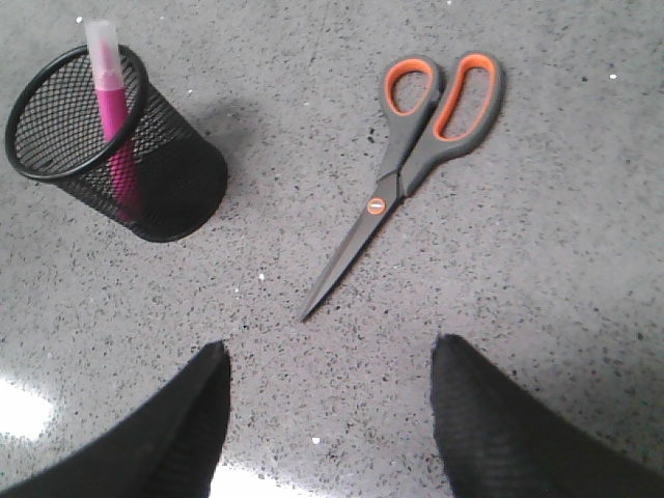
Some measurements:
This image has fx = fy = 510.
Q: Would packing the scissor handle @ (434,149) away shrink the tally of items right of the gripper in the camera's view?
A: yes
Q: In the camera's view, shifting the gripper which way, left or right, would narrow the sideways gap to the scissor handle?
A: right
